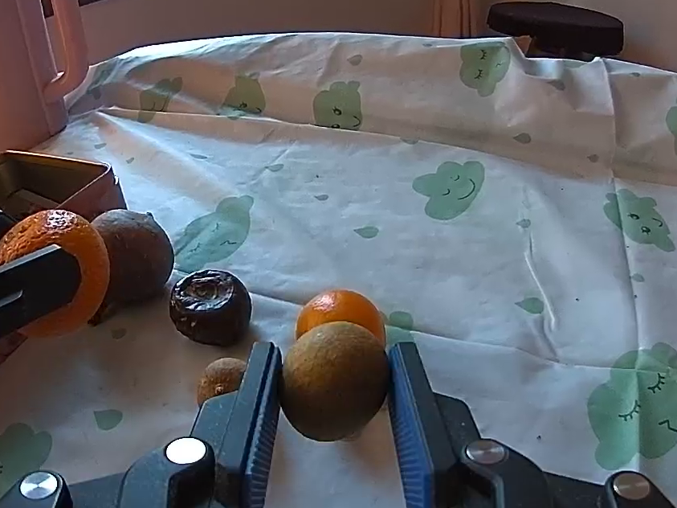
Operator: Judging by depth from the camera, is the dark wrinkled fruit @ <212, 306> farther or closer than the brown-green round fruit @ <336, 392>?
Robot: farther
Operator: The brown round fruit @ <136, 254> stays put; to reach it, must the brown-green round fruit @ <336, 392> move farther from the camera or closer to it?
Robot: farther
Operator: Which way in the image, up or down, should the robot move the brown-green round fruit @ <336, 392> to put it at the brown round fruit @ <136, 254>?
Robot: up
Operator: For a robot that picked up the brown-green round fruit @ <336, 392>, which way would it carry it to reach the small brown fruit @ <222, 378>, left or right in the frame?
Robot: left
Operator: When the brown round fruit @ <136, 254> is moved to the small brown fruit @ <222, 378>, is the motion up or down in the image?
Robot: down
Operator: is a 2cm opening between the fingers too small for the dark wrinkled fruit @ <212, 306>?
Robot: yes
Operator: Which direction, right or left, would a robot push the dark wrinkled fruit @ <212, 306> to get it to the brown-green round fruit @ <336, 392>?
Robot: right
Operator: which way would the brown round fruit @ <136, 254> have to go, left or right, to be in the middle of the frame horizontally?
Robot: right
